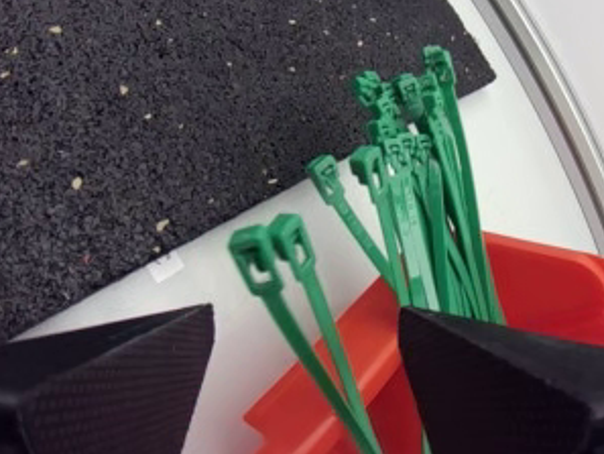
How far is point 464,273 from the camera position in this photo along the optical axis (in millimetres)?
175

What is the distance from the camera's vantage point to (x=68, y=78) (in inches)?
6.64

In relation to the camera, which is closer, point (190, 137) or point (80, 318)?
point (80, 318)

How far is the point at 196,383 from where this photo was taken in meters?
0.11

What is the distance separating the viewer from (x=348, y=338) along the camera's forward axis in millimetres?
159

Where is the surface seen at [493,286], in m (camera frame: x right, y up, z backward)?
(0.081, -0.026, -0.185)

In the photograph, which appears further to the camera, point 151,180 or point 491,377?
point 151,180

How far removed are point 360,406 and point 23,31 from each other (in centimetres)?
19.7

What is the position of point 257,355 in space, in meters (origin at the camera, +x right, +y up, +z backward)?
(-0.020, -0.057, -0.200)

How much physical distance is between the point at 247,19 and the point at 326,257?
0.13m

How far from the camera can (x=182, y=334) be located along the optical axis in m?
0.10

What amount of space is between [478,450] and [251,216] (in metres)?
0.16

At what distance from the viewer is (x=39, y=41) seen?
0.538 feet

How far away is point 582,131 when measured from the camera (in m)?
0.40

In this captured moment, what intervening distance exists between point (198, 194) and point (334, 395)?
0.10 metres

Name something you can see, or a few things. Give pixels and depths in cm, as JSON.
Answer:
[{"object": "red box", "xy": [546, 292], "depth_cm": 17.3}]

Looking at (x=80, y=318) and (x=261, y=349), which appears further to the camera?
(x=261, y=349)

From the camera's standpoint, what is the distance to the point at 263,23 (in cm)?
23.2
